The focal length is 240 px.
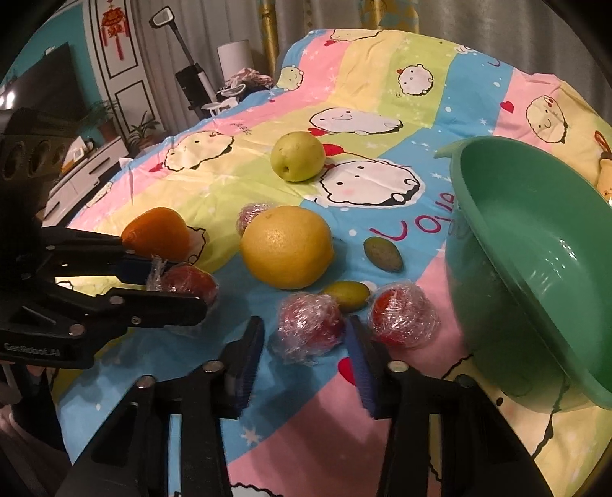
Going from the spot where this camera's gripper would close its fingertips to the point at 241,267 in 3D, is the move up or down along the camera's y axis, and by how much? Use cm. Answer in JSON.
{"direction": "up", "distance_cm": 3.2}

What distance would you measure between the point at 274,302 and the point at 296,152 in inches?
5.72

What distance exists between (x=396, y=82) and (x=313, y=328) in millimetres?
506

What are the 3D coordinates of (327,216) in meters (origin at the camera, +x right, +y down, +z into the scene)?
(0.019, -0.037, 0.194)

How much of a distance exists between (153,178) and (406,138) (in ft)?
1.33

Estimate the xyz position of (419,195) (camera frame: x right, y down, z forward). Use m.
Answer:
(0.112, -0.064, 0.205)

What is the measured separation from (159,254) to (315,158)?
16.8cm

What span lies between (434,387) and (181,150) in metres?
0.47

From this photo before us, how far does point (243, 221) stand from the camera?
0.17m

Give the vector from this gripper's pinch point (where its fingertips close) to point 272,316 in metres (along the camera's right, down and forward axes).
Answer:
(-0.021, -0.002, 0.013)

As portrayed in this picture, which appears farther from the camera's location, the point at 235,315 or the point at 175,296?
the point at 235,315

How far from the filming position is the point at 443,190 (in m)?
0.21

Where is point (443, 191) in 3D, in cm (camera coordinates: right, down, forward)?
(14.4, -7.3, 20.6)

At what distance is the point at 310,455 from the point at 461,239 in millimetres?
129

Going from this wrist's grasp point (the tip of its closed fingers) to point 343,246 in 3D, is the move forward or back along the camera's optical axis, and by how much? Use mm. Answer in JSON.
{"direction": "forward", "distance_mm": 42}

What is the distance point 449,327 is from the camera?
0.392 ft

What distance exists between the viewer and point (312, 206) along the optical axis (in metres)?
0.20

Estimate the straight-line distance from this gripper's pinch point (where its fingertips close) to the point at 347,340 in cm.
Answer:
2.7

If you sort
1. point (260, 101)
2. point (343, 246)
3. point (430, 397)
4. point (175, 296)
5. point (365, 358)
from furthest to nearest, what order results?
point (260, 101), point (343, 246), point (175, 296), point (365, 358), point (430, 397)

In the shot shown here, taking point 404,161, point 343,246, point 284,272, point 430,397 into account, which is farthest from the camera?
point 404,161

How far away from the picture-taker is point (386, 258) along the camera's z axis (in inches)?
5.63

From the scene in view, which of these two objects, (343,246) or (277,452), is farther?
(343,246)

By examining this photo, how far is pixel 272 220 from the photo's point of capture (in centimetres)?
13.3

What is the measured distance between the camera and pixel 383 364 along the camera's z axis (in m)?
0.08

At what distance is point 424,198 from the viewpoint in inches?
7.91

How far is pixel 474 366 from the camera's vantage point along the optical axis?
0.326 feet

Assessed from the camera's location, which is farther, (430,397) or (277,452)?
(277,452)
